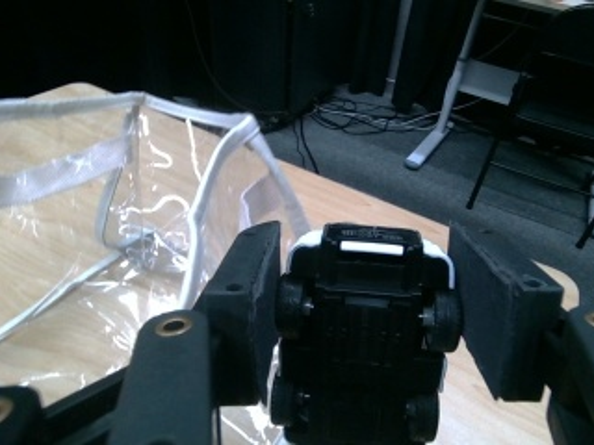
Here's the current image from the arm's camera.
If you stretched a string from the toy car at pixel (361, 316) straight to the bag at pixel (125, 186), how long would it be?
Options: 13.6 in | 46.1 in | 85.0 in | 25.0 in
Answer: 13.6 in
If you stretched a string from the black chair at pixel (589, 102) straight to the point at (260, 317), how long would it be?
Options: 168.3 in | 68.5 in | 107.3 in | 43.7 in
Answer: 68.5 in
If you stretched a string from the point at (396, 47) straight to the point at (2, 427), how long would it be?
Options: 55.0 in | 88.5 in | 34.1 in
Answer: 88.5 in
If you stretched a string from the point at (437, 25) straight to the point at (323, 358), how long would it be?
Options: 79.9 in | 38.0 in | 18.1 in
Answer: 79.9 in
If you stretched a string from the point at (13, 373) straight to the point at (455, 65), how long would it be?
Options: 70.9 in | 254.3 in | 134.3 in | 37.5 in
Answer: 70.9 in
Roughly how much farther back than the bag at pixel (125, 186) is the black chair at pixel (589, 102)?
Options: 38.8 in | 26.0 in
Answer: 38.8 in
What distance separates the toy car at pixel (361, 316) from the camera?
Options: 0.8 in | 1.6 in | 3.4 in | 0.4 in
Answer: 3.4 in
